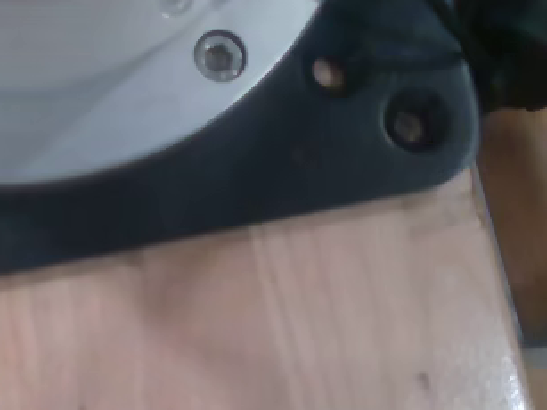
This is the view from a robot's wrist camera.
- What distance separates the spot at pixel [289, 364] from the camera in inches? Digits only.
= 7.4
- is the camera less than 10 inches away from the spot at pixel [79, 213]
(yes/no)
= yes
- what is distance of the spot at pixel [73, 91] to the camera
In inches, please. Digits only.
= 6.8
- depth of the spot at pixel [412, 98]
In inches, please. Digits only.
= 7.7
- For this image, determine the depth of the spot at pixel [186, 396]. In inches, please. Digits only.
= 7.3
- Camera distance of the spot at pixel [449, 152] in inches? Digits only.
= 7.6
